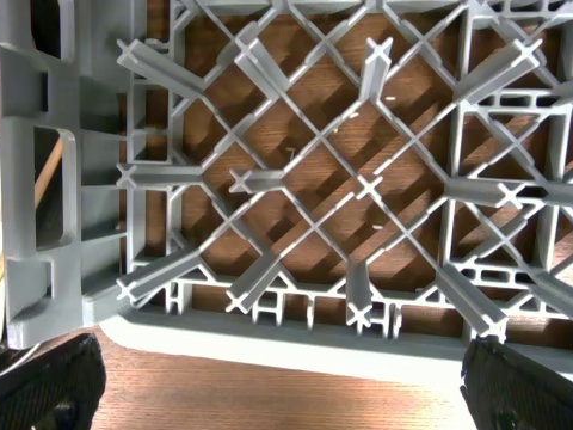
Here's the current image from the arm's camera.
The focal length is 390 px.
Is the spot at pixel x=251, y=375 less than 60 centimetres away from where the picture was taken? yes
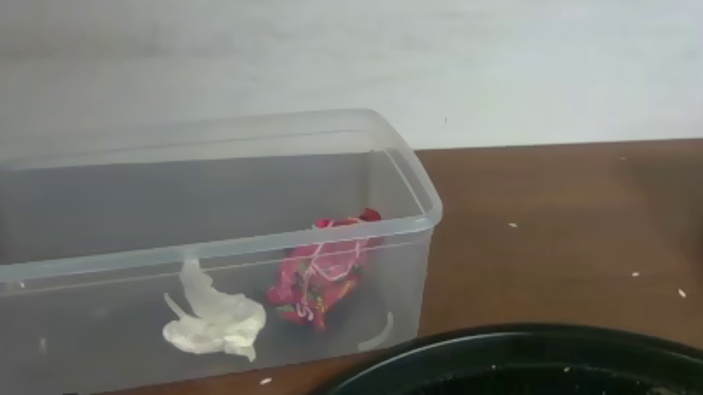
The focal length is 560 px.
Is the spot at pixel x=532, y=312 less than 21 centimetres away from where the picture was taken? no
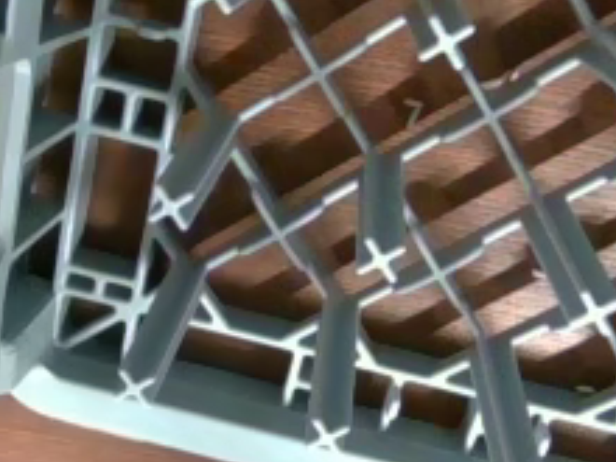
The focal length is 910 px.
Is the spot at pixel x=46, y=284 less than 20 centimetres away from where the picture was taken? no
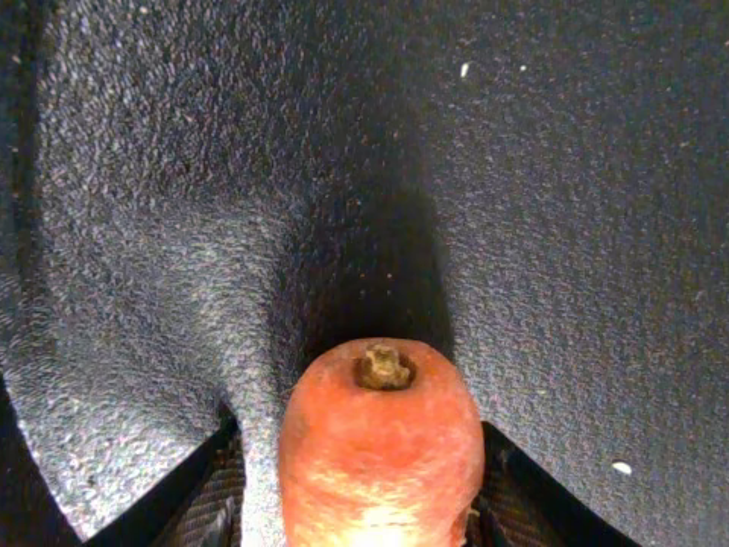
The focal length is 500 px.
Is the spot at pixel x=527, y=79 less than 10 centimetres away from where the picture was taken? yes
